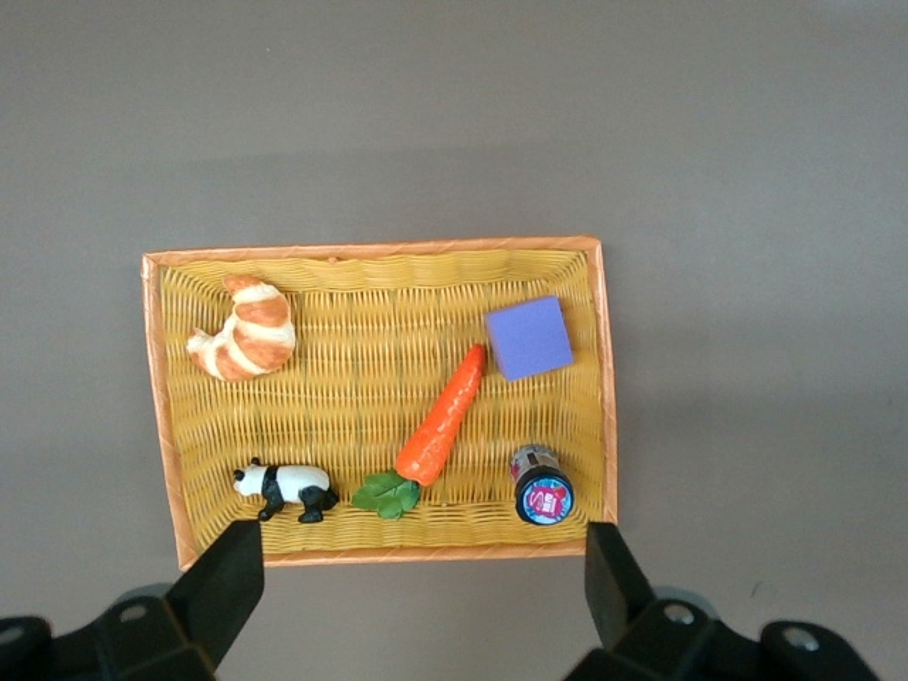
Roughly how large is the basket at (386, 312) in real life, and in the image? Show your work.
True span: about 39.6 cm
Edges: (156, 411), (614, 393)
Span in the image = sqrt((614 - 156)^2 + (411 - 393)^2) = 458 px
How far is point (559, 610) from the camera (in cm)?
56.5
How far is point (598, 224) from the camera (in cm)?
53.3
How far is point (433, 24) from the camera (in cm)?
51.4
